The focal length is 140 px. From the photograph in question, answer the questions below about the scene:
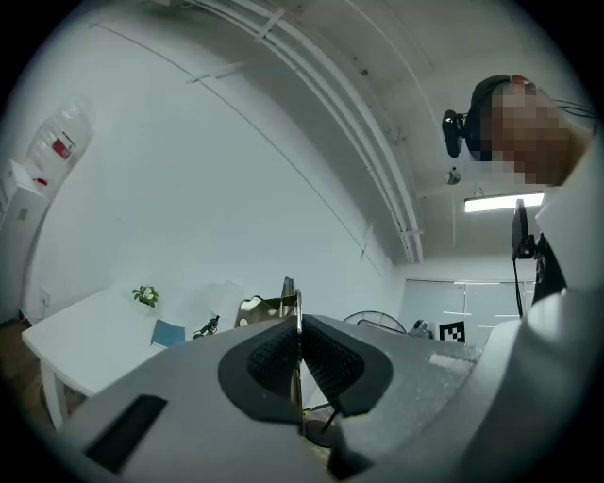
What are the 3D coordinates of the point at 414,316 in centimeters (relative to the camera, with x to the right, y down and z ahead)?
(203.3, 136.0, 200.5)

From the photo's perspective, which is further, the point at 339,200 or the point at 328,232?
the point at 339,200

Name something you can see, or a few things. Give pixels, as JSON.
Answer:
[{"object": "plate", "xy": [286, 301]}]

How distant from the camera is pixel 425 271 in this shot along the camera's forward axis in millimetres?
2315

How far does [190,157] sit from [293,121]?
3.917ft

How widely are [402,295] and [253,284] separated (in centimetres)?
281.1

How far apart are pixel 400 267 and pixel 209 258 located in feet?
10.936

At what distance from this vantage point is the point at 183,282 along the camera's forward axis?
668 millimetres

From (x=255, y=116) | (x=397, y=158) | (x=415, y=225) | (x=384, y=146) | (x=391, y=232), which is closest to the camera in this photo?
(x=255, y=116)

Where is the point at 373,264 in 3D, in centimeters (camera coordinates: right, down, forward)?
(115.2, 37.6, 216.0)

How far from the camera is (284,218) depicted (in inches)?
45.72

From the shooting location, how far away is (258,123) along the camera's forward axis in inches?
41.10

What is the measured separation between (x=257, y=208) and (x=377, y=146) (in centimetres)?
148.2

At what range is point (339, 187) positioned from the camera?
1.737m

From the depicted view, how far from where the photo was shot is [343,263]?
5.365 ft

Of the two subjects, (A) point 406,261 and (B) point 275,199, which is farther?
(A) point 406,261

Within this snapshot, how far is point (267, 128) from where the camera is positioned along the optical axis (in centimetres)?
110.9

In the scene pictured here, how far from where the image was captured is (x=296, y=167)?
4.251ft
